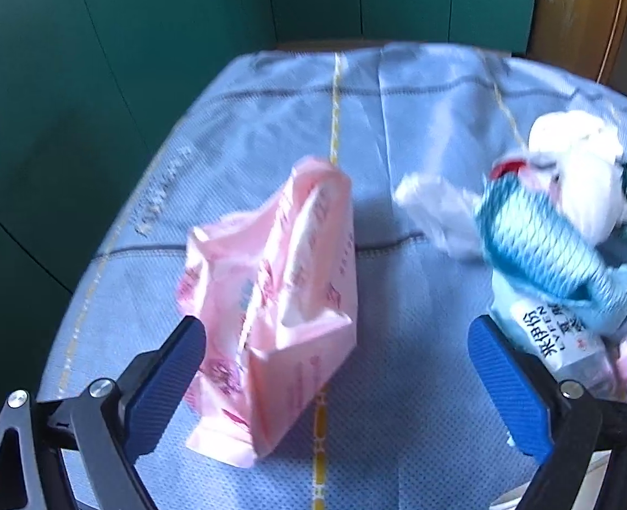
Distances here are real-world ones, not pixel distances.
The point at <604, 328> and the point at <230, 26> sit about 1245mm from each other.
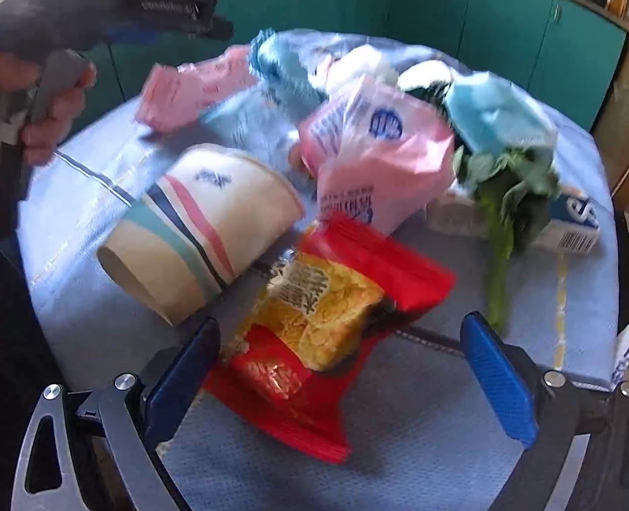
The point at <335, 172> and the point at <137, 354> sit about 128mm from each other.
